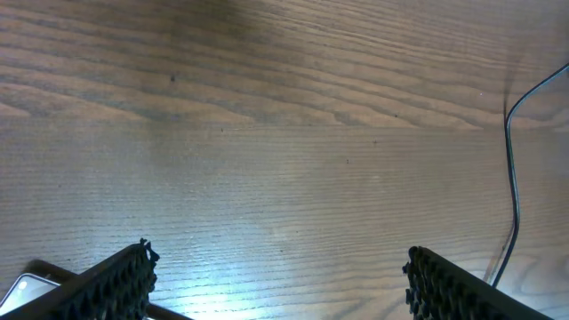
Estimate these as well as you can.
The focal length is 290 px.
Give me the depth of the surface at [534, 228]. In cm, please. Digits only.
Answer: 40.3
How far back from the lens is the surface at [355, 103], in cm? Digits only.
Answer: 29.3
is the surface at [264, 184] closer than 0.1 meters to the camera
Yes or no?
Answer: No.
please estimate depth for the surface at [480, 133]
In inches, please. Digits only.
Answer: 14.2
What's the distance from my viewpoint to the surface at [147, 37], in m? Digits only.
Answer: 0.224
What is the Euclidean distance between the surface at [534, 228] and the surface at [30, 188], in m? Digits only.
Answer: 0.571
